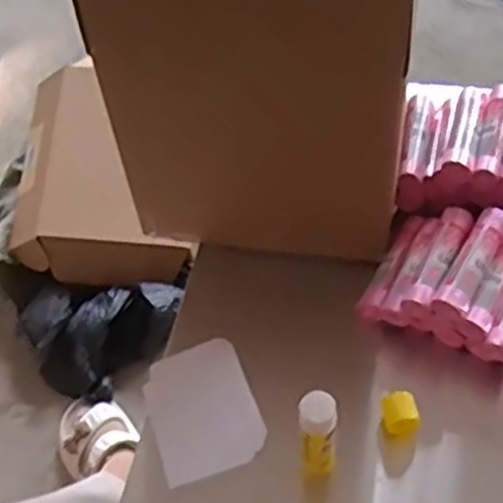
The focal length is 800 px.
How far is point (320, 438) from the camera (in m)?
0.659
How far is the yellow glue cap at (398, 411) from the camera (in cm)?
73.1
